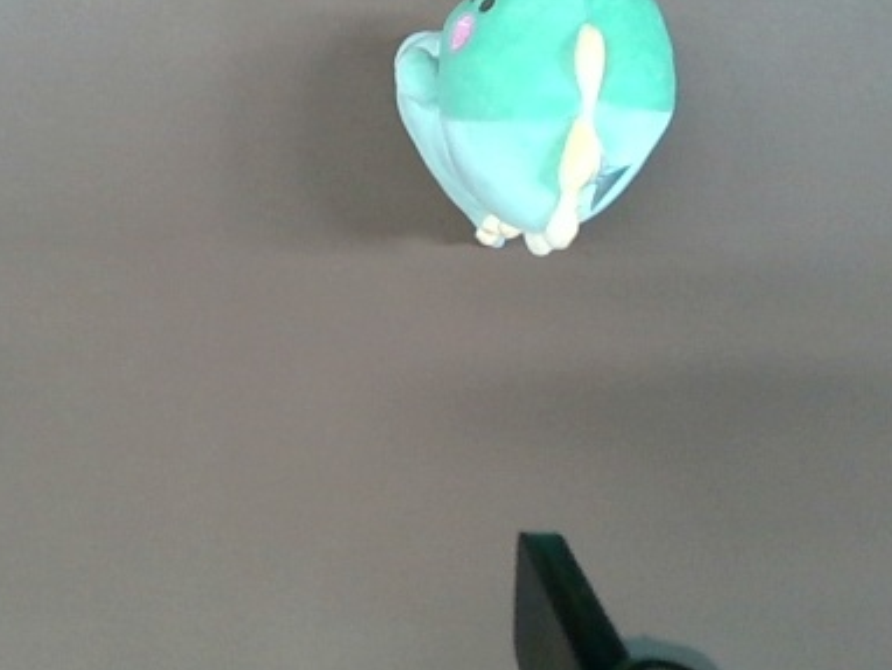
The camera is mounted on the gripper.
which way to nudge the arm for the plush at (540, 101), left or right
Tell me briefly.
The plush at (540, 101) is positioned to the gripper's right.
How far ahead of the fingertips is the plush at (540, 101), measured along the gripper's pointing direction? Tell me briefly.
To be level with the plush at (540, 101), the gripper must still advance 221mm.
